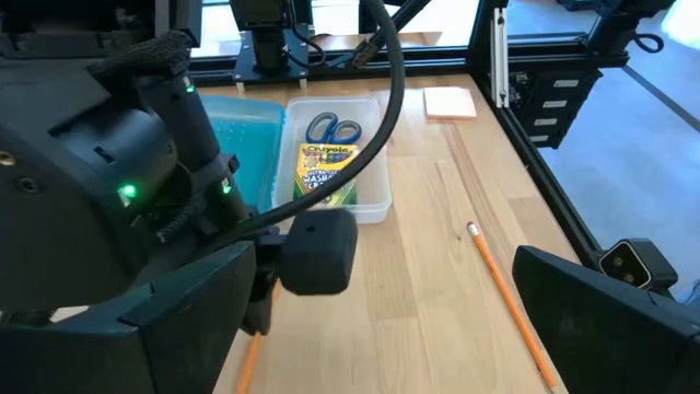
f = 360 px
How far past the fingertips, in the pointing direction, is the blue-handled scissors? Roughly is fine.
Answer: 412 mm
Determine if the end effector, advanced 100 mm along its pointing direction, would still be short of the thin orange wooden pencil at (477, 241). Return a boolean.
Answer: true
Estimate the left/right move needed to align the gripper with the thin orange wooden pencil at (477, 241). Roughly is fine.
Answer: 127 mm to the right
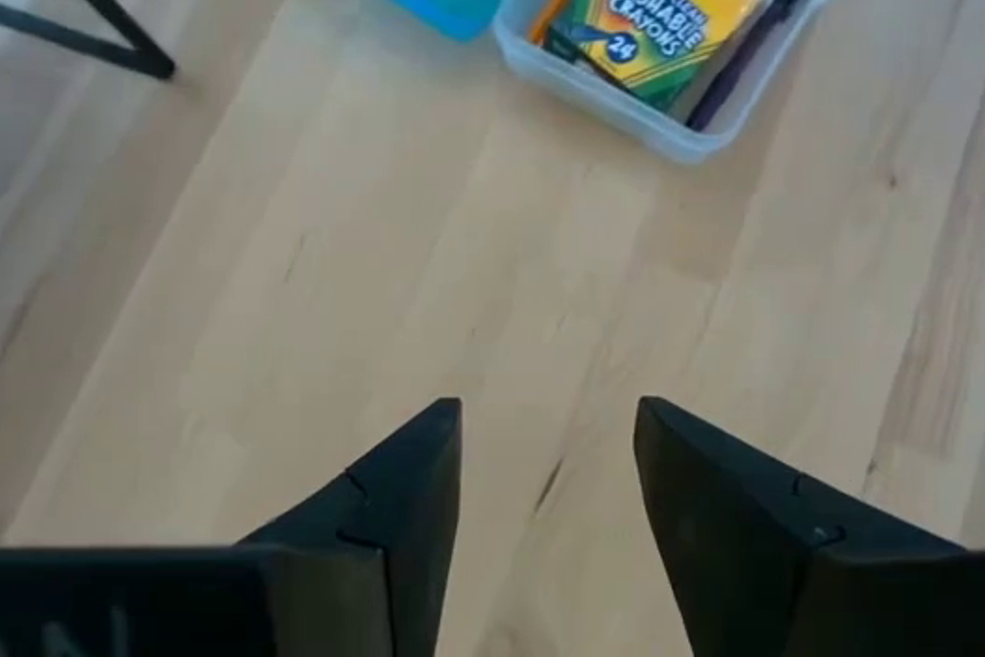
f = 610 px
How far past the fingertips, in the pointing direction, is the yellow-green crayon box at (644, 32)? Roughly is fine.
Answer: 225 mm
Determine if the end effector, advanced 100 mm along its pointing direction, would still be short of the dark purple pen. Return a boolean.
Answer: true
Estimate the left/right move needed to align the gripper with the dark purple pen. Roughly is fine.
Answer: 135 mm to the right
